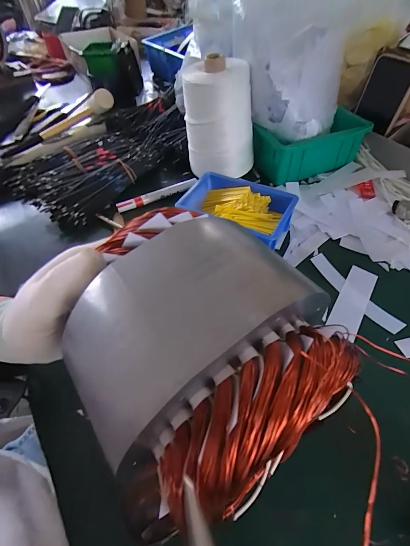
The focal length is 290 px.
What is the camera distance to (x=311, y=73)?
43.0cm

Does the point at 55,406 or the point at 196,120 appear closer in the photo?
the point at 55,406

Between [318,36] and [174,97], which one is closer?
[318,36]

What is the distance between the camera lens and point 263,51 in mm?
394

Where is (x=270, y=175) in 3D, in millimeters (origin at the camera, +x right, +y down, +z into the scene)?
(113, -169, 499)

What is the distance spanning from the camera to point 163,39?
827 mm

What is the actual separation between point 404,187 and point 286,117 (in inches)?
8.83

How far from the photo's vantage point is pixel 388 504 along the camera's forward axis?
216mm

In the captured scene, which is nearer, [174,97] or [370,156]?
[370,156]

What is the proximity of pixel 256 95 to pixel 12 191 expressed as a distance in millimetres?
438

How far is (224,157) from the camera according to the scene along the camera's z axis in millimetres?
468

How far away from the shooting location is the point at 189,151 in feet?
1.619

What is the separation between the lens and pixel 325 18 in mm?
380

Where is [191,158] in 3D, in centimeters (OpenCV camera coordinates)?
(-2.3, -19.9, 50.3)

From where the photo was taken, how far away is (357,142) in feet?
1.579

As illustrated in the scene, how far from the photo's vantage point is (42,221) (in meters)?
0.473

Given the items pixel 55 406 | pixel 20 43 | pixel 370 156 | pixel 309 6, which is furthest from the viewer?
pixel 20 43

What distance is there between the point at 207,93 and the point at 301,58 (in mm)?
150

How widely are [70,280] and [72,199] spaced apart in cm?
34.7

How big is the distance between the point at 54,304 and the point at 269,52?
429 mm

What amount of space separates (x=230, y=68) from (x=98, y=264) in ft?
1.264

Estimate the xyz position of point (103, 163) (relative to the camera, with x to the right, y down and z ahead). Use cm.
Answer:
(-18.3, -19.7, 51.7)

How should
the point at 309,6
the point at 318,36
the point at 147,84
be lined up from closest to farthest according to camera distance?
the point at 309,6
the point at 318,36
the point at 147,84
